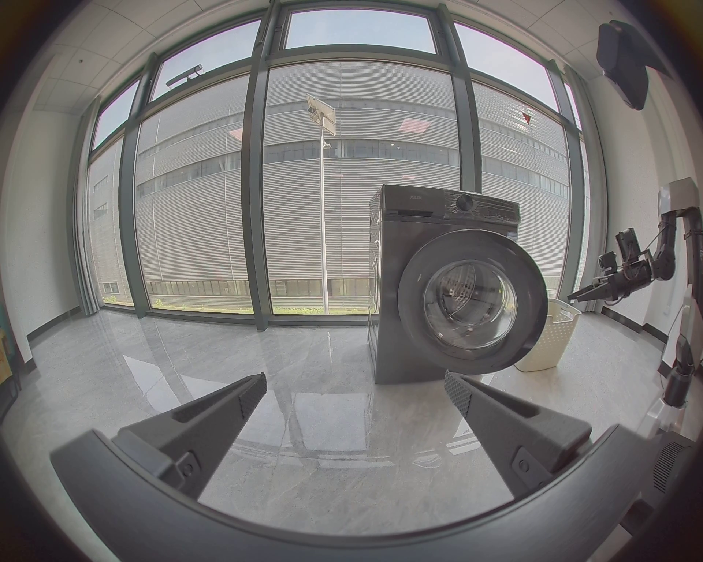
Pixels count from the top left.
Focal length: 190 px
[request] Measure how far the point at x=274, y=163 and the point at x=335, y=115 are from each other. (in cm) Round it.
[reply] About 52 centimetres.
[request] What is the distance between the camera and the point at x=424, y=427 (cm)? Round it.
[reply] About 57 centimetres.
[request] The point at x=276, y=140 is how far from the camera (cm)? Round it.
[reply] About 105 centimetres.
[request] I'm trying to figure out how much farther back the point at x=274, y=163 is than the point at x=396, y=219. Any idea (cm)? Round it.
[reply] About 51 centimetres.
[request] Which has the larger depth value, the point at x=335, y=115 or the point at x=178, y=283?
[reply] The point at x=178, y=283.
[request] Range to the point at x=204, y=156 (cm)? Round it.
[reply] About 102 centimetres.
